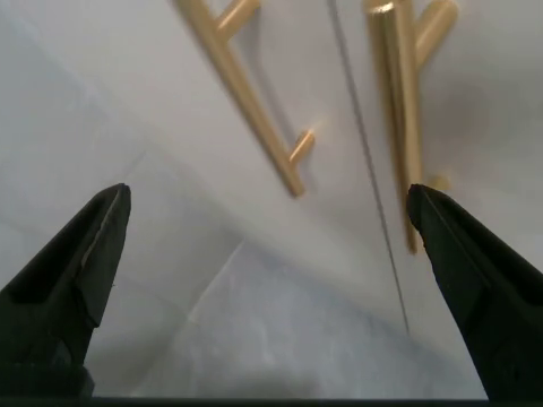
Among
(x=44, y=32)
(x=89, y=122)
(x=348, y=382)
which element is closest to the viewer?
(x=44, y=32)

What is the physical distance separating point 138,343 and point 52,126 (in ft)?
1.631

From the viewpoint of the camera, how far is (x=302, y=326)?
2.524 ft

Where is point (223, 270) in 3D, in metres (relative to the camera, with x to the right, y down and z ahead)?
(-0.117, 0.163, 0.890)

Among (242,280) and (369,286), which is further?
(242,280)

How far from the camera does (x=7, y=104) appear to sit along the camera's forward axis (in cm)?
43.8

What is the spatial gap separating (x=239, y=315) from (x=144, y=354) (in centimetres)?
22.7

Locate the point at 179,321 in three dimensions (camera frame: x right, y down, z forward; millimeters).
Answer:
(-215, 275, 847)

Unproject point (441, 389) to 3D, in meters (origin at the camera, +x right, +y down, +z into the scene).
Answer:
(0.283, 0.312, 0.639)

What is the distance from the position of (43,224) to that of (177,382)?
482mm

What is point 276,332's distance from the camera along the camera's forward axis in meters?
0.781

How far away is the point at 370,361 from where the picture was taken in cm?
69.6

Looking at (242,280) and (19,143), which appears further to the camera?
(242,280)

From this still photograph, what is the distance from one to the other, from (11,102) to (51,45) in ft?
0.292

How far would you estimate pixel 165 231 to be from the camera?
27.96 inches

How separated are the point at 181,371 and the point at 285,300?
0.286 metres

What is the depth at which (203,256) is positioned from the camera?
82.1cm

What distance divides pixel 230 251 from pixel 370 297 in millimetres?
433

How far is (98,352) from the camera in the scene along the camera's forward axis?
2.308ft

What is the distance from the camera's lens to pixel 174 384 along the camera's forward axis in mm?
811

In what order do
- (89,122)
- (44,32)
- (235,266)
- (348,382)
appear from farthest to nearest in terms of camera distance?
(235,266) → (348,382) → (89,122) → (44,32)

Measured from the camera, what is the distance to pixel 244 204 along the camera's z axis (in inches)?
20.50

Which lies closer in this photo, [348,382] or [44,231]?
[44,231]
